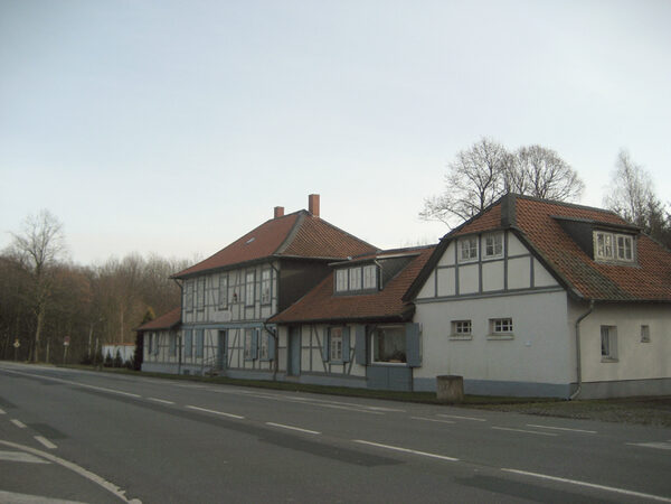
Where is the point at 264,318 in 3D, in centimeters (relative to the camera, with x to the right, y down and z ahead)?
(-389, 364, 3738)

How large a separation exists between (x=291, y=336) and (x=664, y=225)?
24.4 meters

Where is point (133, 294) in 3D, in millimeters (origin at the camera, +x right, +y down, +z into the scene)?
(-23307, 4842, 78812)

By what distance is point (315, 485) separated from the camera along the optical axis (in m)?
7.49

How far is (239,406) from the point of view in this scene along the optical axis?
1819 centimetres

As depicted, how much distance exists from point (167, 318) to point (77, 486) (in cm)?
4419

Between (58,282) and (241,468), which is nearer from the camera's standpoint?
(241,468)

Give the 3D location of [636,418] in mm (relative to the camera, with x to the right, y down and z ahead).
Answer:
(6944, 3826, 15727)

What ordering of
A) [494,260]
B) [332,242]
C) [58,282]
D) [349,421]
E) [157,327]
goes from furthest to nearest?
[58,282], [157,327], [332,242], [494,260], [349,421]

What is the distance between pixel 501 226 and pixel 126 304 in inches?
2429

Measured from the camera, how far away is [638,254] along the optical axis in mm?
25141

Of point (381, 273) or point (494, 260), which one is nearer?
point (494, 260)

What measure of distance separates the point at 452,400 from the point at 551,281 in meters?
4.85

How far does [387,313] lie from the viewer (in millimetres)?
27000

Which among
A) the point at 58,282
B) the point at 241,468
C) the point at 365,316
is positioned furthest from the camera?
the point at 58,282

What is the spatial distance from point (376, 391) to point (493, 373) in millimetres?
5065

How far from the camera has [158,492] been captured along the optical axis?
7250mm

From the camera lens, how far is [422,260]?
3009cm

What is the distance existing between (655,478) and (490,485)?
2.09 meters

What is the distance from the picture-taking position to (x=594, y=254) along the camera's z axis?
23.1 metres

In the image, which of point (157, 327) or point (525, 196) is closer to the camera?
point (525, 196)

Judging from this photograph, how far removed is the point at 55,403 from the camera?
18.5 metres

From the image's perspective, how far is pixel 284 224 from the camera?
42219 millimetres
